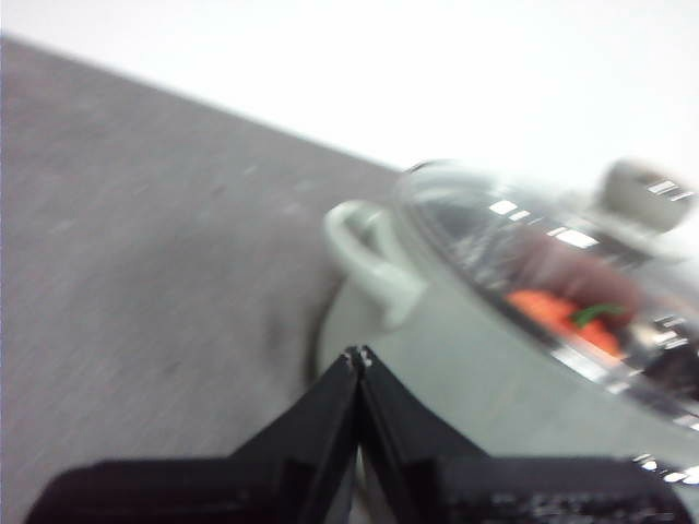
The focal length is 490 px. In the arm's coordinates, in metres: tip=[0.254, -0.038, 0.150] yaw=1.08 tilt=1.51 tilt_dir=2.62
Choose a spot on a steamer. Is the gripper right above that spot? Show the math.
Steamer: at (459, 360)
Spot straight below the gripper: below the image
Offset right in the image ≈ 0.056 m
Offset up in the image ≈ 0.063 m
Image right, in the arm's axes = (cos(yaw), sin(yaw)) = (cos(1.08), sin(1.08)) = (0.471, 0.882)
Image up, in the arm's axes = (-sin(yaw), cos(yaw)) = (-0.882, 0.471)
Move = offset right × image right + offset up × image up = 0.056 × (0.471, 0.882) + 0.063 × (-0.882, 0.471) = (-0.029, 0.079) m
Target = tip + move = (0.254, -0.038) + (-0.029, 0.079) = (0.225, 0.041) m
Length of the move = √((-0.029)² + 0.079²) = 0.084 m
Lined up (within 0.02 m)? 0.084 ≥ 0.02, so no
